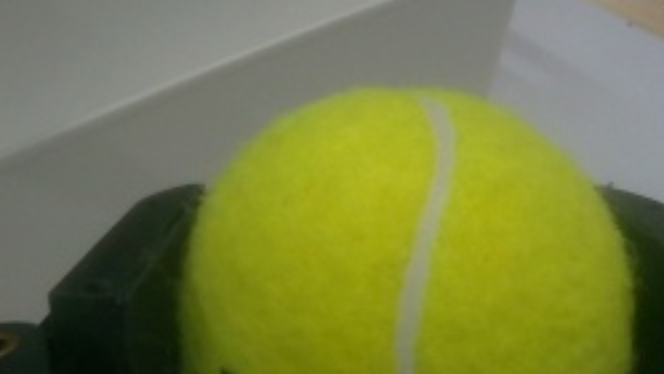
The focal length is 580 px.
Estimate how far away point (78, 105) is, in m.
0.243
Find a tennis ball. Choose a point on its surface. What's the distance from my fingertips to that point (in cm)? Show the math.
Where the fingertips would meet: at (388, 215), depth ≈ 11.2 cm
Tennis ball: at (404, 308), depth ≈ 6.3 cm
Ahead = object depth - fingertip depth = 6.3 - 11.2 = -4.9 cm
Right of the fingertips ≈ -0.2 cm
Down from the fingertips ≈ 0.7 cm
Straight-line distance = √(ahead² + right² + down²) = √((-4.9)² + (-0.2)² + 0.7²) = 5.0 cm
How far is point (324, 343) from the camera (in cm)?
6.3
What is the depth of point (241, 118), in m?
0.188
